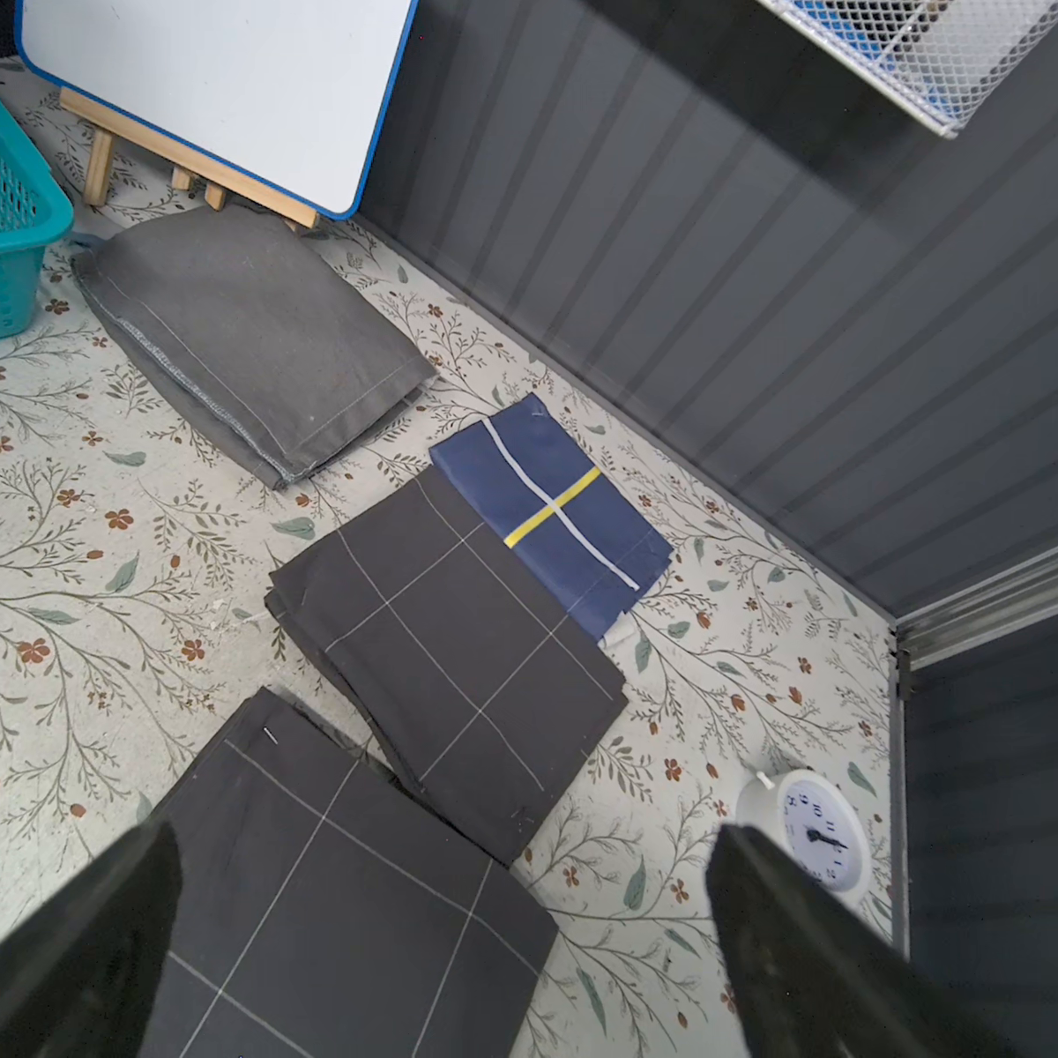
Question: Not the length, the width: how wide is the dark checked pillowcase at [486, 689], in centimetres?
Answer: 23.5

Question: Measured side to side, is the grey cloth at [262, 346] larger than 40 centimeters?
Answer: no

